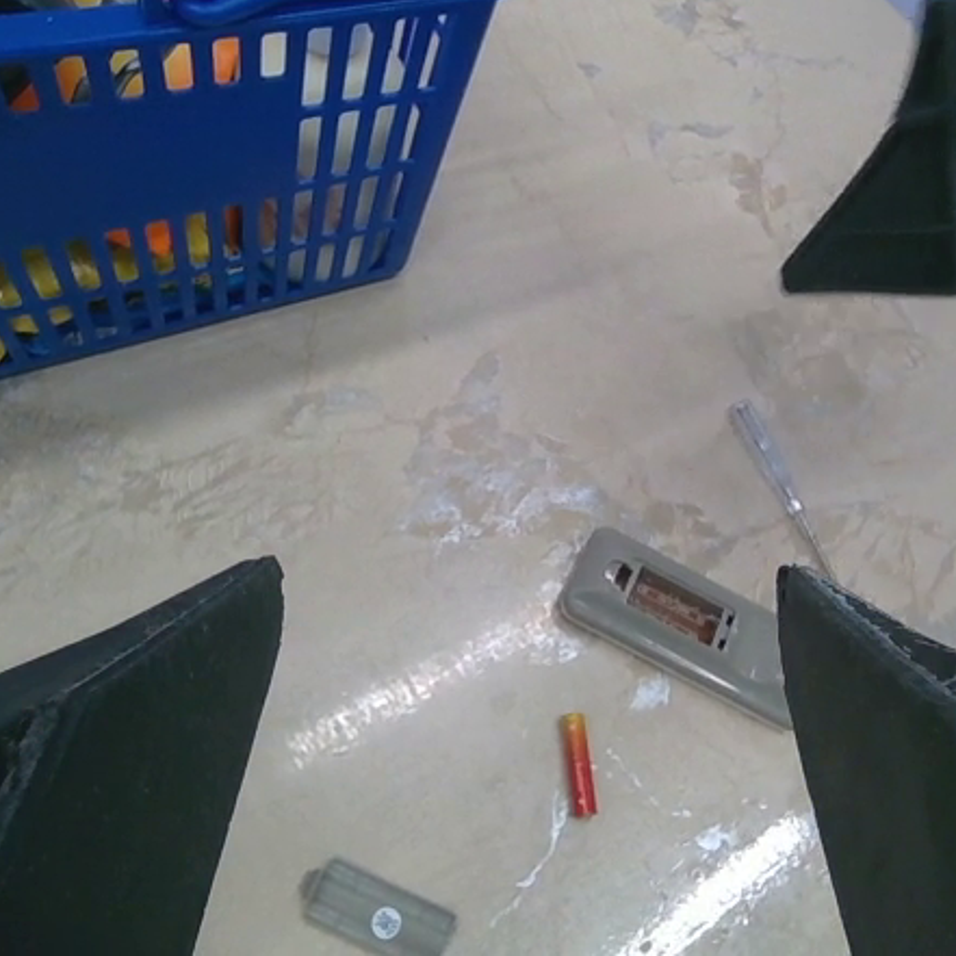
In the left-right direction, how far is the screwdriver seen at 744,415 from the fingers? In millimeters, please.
109 millimeters right
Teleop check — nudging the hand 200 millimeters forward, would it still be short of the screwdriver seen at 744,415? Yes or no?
Yes
